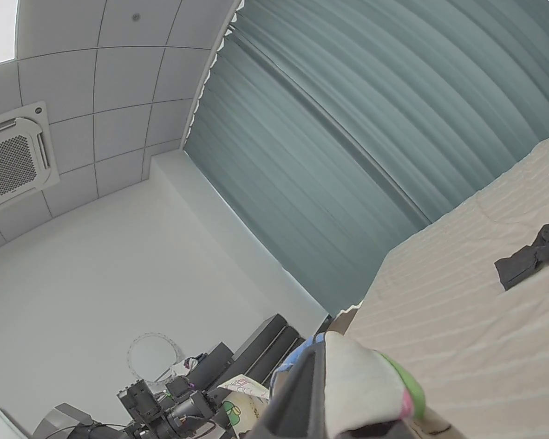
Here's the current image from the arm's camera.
Question: how much deeper in the frame is the surface at [331, 260] than the surface at [445, 278]
Round it.
Answer: 1.6 m

Question: Camera distance of the surface at [297, 200]? Round it.
Answer: 2.3 m

Question: What is the depth value of the surface at [124, 238]? Round it.
Answer: 2.6 m

Question: Report the depth value at the surface at [160, 181]. Round it.
Answer: 2.9 m

Question: Now find how far the surface at [124, 238] is from the surface at [160, 181]. Round it.
Answer: 0.8 m

Question: i need the depth for the surface at [188, 283]
Round it.
Answer: 2.6 m

